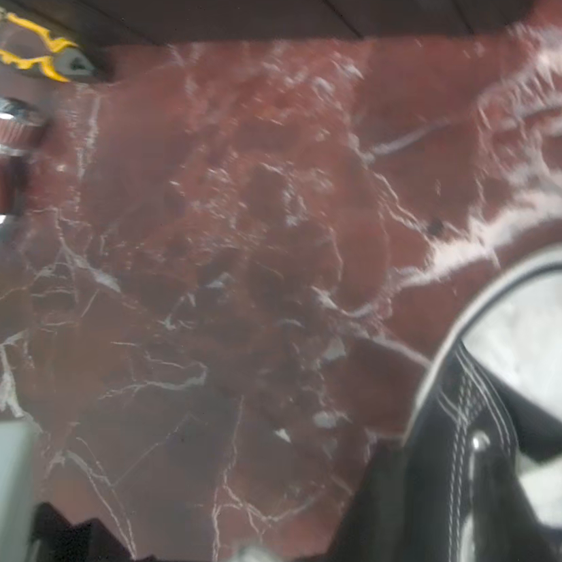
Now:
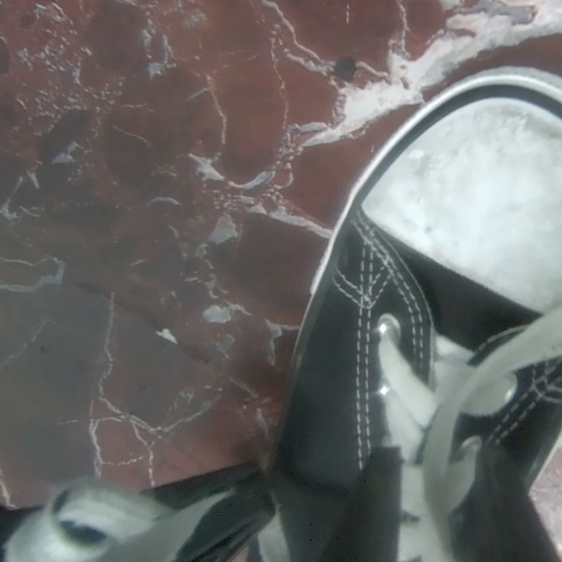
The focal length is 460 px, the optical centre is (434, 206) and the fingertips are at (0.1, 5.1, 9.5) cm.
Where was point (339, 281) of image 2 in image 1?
[442, 401]
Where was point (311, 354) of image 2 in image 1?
[415, 460]
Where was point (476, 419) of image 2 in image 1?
[549, 530]
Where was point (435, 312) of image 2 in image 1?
[519, 435]
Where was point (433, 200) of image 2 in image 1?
[521, 346]
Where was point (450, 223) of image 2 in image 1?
[534, 365]
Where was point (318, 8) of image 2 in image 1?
[416, 182]
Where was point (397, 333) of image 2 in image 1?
[488, 449]
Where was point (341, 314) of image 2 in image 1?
[442, 429]
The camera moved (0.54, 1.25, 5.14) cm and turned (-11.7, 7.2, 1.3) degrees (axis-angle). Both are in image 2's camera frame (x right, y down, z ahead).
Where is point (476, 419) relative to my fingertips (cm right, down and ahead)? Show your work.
Match in image 1: (549, 530)
Lens distortion: small, but non-square pixels can throw off triangulation
Estimated depth ≈ 11.2 cm
Right of the camera ≈ 1.0 cm
Down from the camera ≈ 4.8 cm
From the fingertips = (right, down, depth) - fingertips = (1.0, 4.8, 11.2) - (0.1, 5.1, 9.5) = (0.9, -0.3, 1.7) cm
Between the fingers? no
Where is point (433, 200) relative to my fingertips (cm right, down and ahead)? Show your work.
Match in image 1: (521, 346)
Lens distortion: small, but non-square pixels can throw off triangulation
Estimated depth ≈ 12.3 cm
Right of the camera = (x - centre x) · depth / focal length = (433 - 434) · 12.3 / 460 = 0.0 cm
Down from the camera = (y - centre y) · depth / focal length = (200 - 206) · 12.3 / 460 = -0.2 cm
From the fingertips = (right, down, depth) - fingertips = (0.0, -0.2, 12.3) - (0.1, 5.1, 9.5) = (-0.1, -5.3, 2.8) cm
Between the fingers? no
